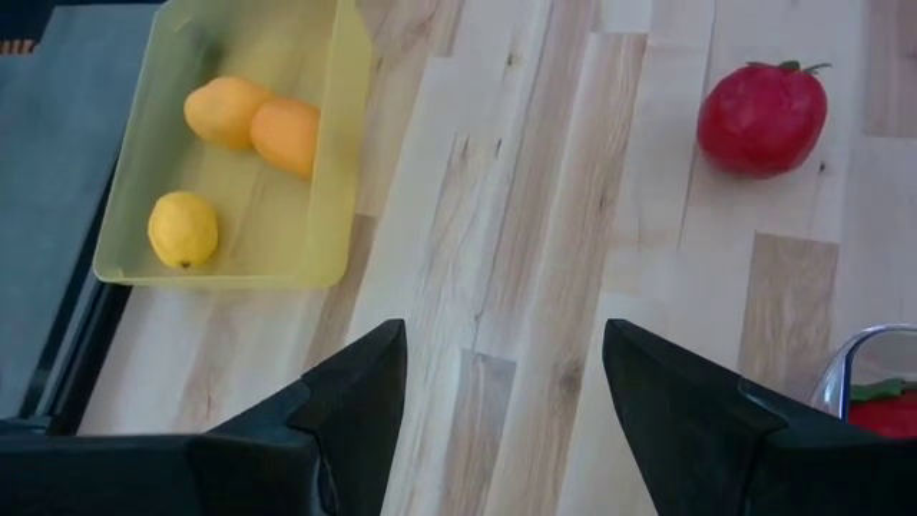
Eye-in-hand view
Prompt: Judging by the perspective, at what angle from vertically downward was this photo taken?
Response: 22 degrees

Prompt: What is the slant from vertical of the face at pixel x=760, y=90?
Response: 78 degrees

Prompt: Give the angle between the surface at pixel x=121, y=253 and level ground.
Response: 59 degrees

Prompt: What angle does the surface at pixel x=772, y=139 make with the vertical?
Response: 43 degrees

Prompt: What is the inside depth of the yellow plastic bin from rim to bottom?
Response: 6.5 centimeters

